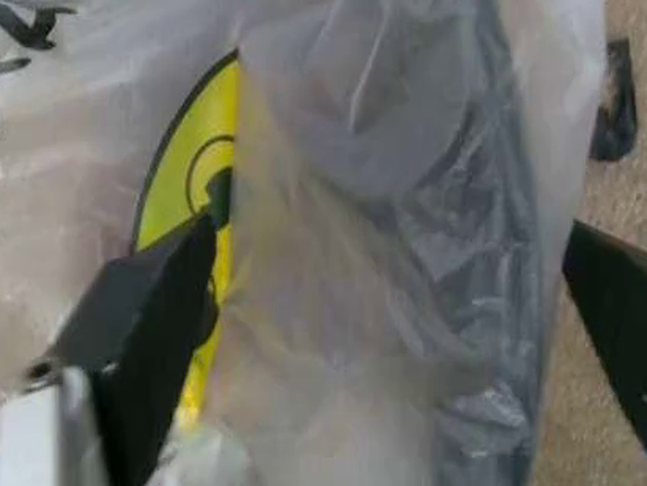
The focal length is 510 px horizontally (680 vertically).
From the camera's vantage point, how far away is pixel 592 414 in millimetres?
299

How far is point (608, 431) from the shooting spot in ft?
0.97

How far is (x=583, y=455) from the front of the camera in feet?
0.98

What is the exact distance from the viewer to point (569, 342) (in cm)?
30.7

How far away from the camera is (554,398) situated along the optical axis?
1.007ft

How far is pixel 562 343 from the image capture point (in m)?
0.31

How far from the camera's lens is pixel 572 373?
0.30 meters

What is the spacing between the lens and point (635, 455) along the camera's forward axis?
29.0 cm

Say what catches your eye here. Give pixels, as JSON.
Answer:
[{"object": "bag", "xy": [351, 169]}]
